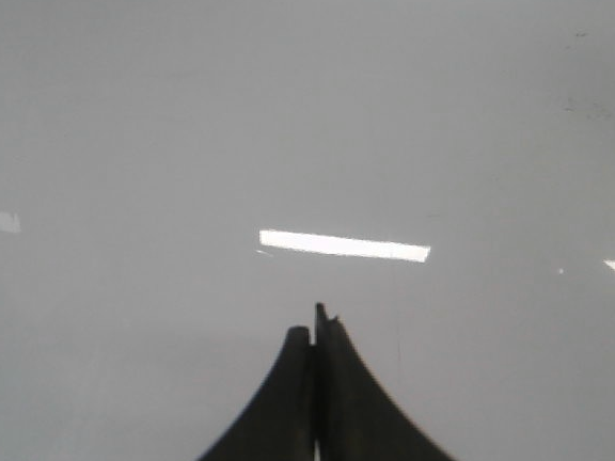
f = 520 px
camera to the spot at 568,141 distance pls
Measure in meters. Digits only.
0.371
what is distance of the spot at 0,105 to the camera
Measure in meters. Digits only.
0.384
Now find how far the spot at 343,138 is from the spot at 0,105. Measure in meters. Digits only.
0.249
